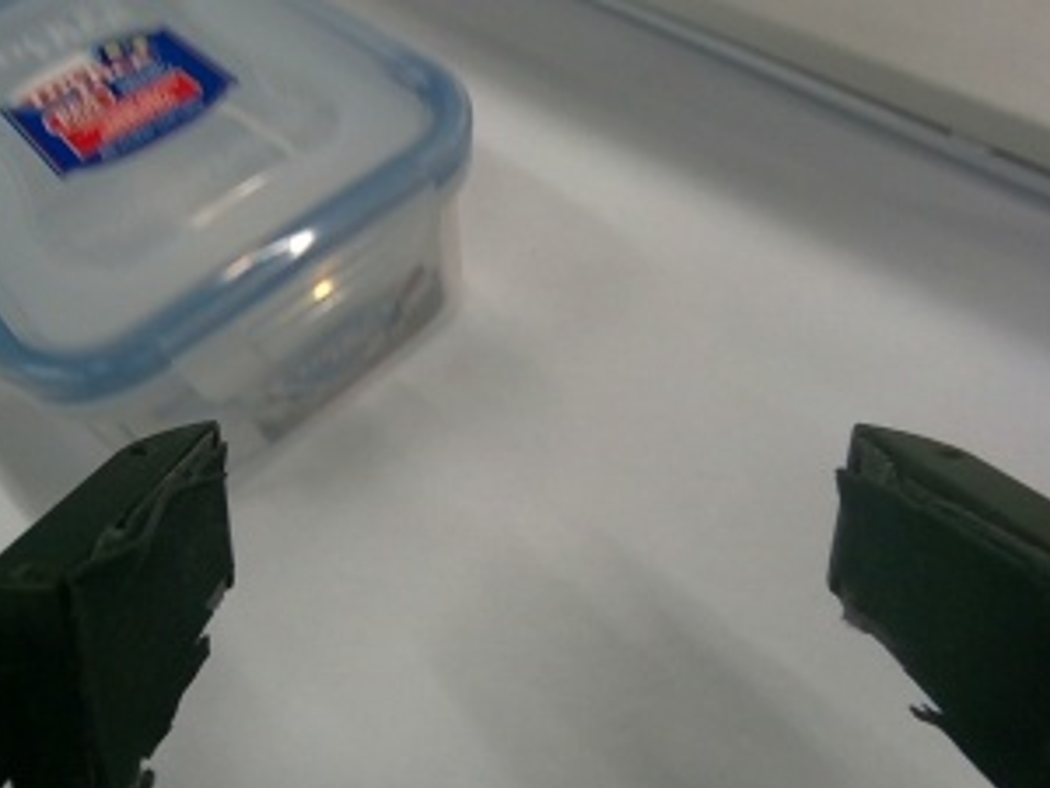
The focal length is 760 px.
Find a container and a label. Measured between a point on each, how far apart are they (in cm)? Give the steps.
Container: pixel (152, 173), depth ≈ 13.0 cm
Label: pixel (134, 89), depth ≈ 14.3 cm
Difference across the image ≈ 2.2 cm
Depth difference = 14.3 − 13.0 = 1.3 cm
Distance = √(difference across the image² + depth difference²) = √(2.2² + 1.3²) = 2.6 cm
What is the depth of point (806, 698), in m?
0.12
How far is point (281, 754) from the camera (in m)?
0.13
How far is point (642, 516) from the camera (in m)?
0.14
